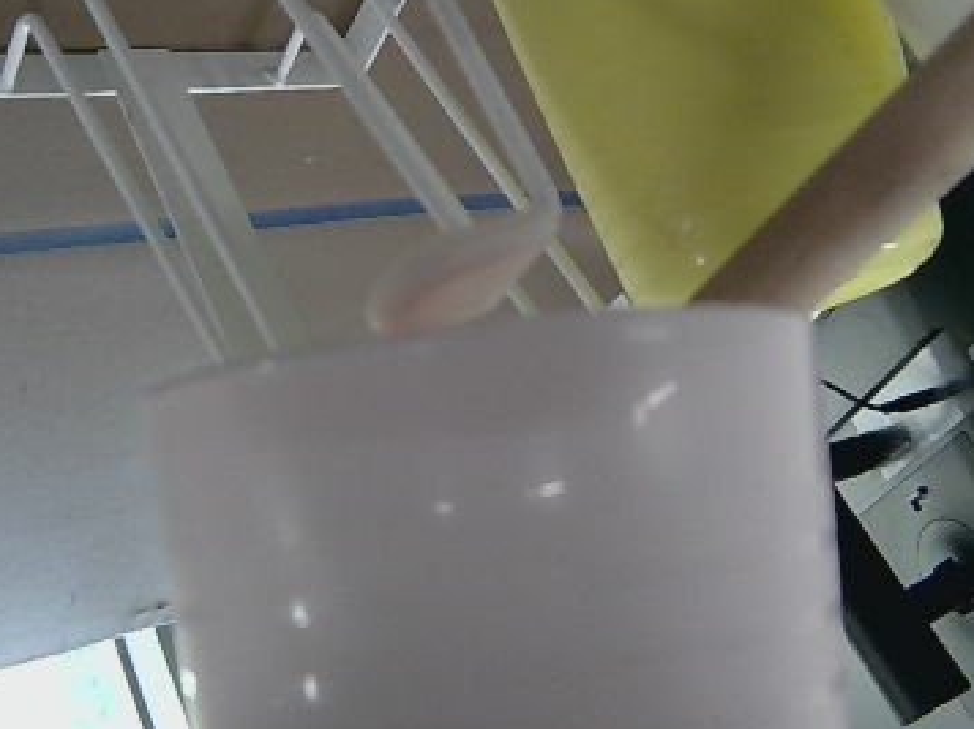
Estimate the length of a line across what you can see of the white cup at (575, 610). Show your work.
Physical size ≈ 5.7 cm
Edge pixels: (180, 636), (837, 594)
Size in the image = √((837 - 180)² + (636 - 594)²) = 658 px
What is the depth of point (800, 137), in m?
0.206
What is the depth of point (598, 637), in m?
0.091
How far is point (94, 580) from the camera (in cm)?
64.6
